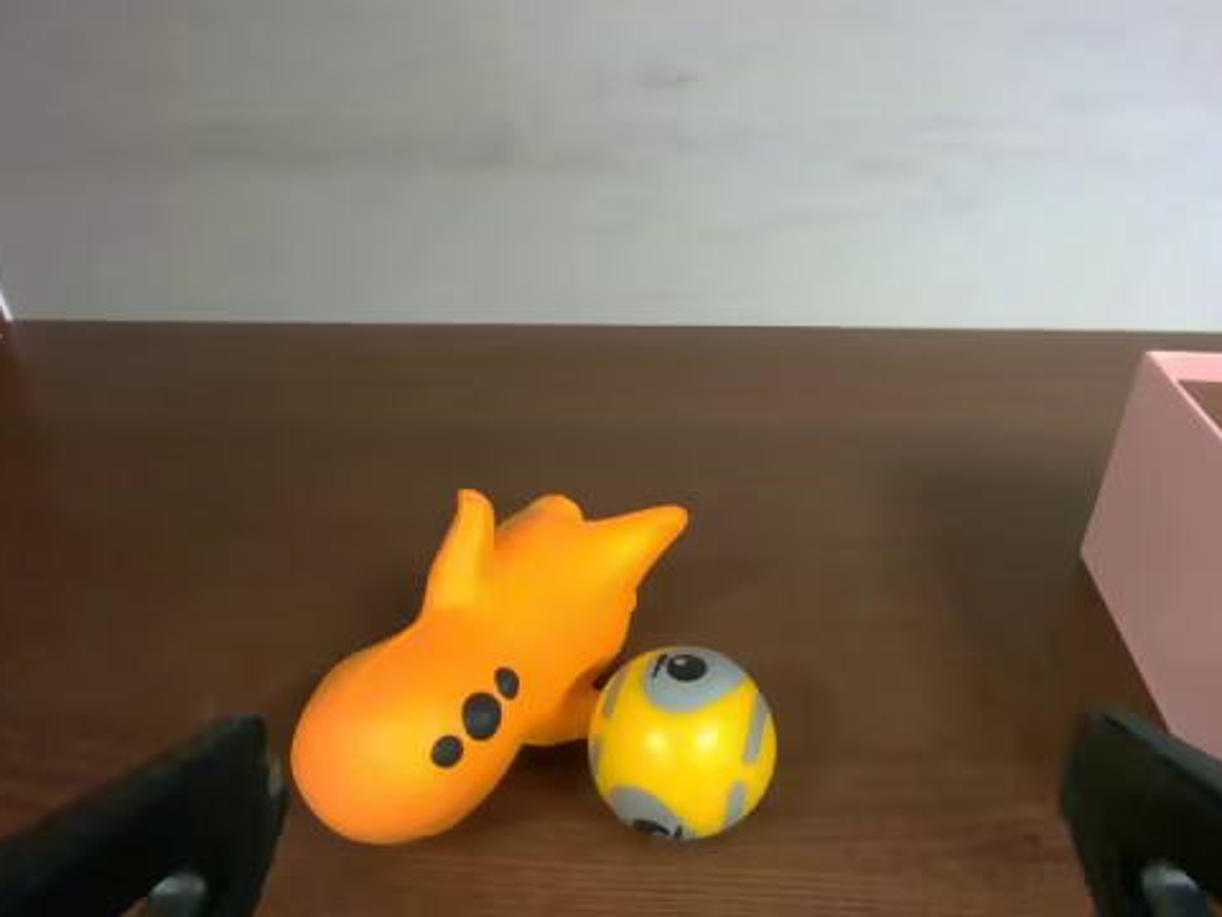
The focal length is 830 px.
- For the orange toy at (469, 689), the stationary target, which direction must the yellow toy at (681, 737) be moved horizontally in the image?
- Left
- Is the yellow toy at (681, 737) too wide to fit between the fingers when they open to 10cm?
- No
